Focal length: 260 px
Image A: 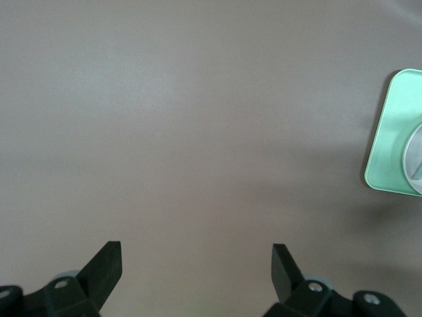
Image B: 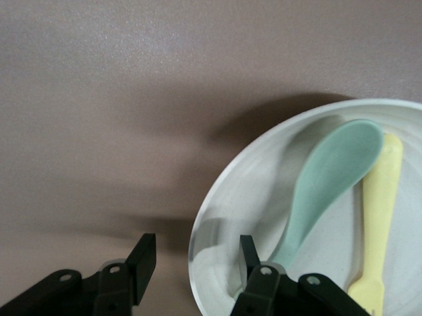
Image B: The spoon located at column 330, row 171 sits 15.1 cm from the camera.
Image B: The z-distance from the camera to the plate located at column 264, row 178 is 16.6 cm.
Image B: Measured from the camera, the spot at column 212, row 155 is 16.1 cm away.
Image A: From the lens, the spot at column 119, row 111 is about 56.4 cm away.
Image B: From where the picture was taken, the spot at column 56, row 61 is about 14.1 cm away.
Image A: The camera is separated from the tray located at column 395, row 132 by 56.5 cm.
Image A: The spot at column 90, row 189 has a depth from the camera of 59.4 cm.
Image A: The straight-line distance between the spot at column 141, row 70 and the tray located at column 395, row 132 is 57.8 cm.
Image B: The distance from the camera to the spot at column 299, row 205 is 15.7 cm.
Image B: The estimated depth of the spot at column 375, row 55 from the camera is 14.8 cm.
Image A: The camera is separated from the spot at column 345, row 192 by 59.2 cm.
